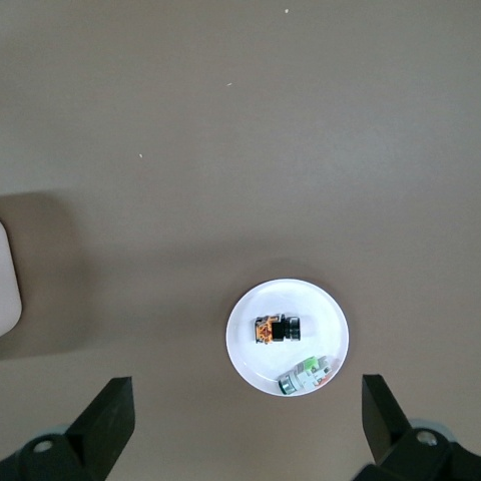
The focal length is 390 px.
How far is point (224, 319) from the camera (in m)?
0.600
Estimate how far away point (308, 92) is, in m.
0.554
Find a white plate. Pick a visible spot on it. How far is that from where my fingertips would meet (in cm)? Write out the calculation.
Where the fingertips would meet: at (247, 383), depth ≈ 16.4 cm
White plate: at (261, 363), depth ≈ 60.2 cm
Ahead = object depth − fingertip depth = 60.2 − 16.4 = 43.8 cm
Right of the fingertips ≈ -0.8 cm
Down from the fingertips ≈ 12.9 cm
Straight-line distance = √(ahead² + right² + down²) = √(43.8² + (-0.8)² + 12.9²) = 45.7 cm
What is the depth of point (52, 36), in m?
0.556
